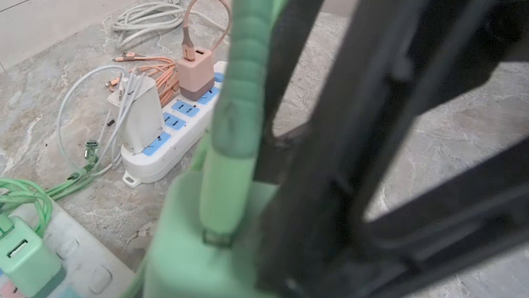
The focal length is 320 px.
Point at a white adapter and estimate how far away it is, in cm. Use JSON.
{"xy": [141, 128], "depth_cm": 32.2}
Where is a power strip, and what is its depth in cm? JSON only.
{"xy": [185, 116], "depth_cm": 37.0}
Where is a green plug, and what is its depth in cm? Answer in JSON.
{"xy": [33, 268], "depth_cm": 21.5}
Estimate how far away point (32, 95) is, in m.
0.470
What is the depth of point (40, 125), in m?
0.421
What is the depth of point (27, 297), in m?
0.221
